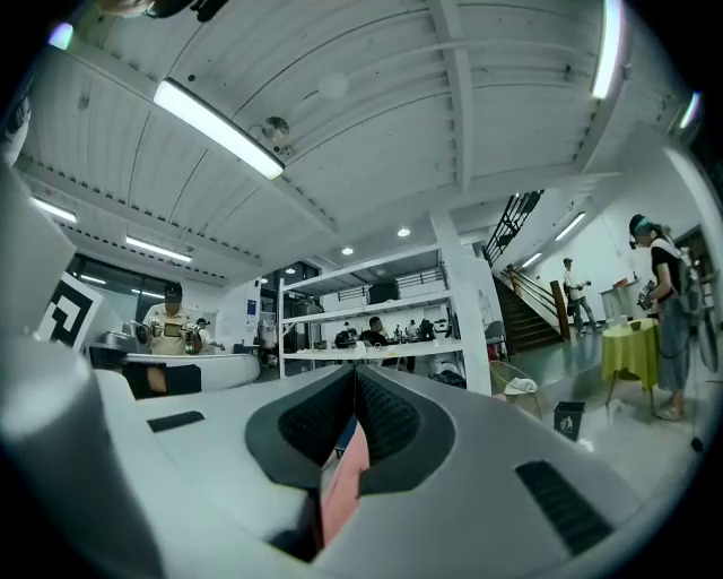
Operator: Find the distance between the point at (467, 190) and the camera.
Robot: Close to 1.737 meters.
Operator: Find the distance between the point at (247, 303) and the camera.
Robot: Close to 4.780 meters.
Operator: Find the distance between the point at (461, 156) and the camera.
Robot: Close to 1.350 meters.
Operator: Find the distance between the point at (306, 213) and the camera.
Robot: Close to 2.012 meters.
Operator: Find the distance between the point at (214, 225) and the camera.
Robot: Close to 2.101 meters.
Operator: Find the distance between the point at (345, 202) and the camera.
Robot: Close to 2.187 meters.
